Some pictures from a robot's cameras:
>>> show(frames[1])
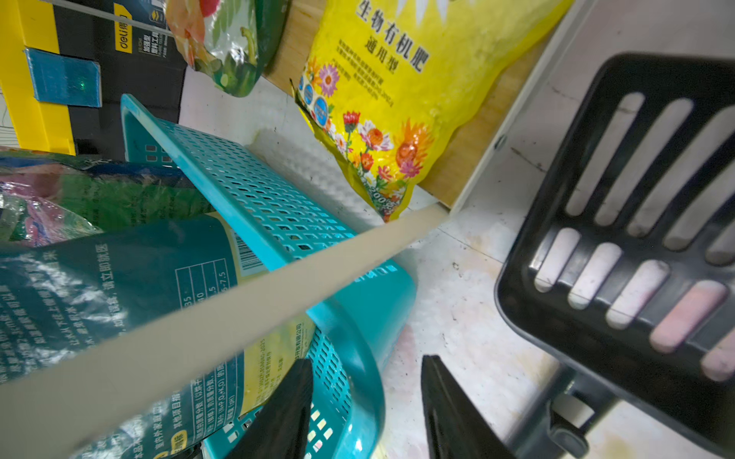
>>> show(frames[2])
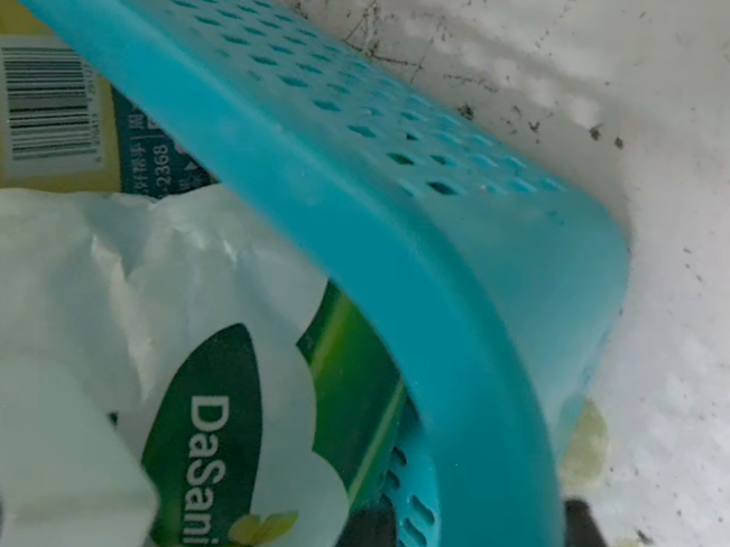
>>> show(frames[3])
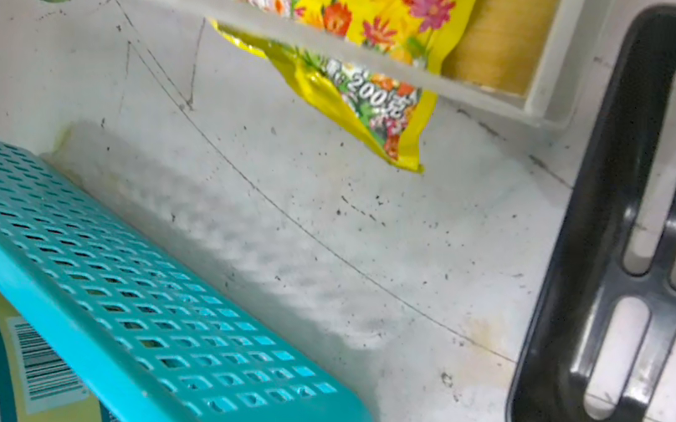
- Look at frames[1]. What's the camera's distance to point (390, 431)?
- 24 cm
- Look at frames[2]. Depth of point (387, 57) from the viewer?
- 21 cm
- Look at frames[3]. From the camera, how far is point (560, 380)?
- 16 cm
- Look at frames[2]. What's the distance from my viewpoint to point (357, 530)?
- 9 cm
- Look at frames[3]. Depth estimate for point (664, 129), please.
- 14 cm
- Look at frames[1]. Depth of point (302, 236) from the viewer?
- 16 cm
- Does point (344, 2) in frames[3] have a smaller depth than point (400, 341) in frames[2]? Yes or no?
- no
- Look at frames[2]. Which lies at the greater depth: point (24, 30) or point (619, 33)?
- point (24, 30)
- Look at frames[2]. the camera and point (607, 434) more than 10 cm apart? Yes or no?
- yes
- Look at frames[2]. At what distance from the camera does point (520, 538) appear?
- 8 cm
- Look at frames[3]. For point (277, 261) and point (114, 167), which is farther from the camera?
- point (114, 167)
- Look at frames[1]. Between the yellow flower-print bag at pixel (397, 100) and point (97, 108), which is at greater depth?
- point (97, 108)
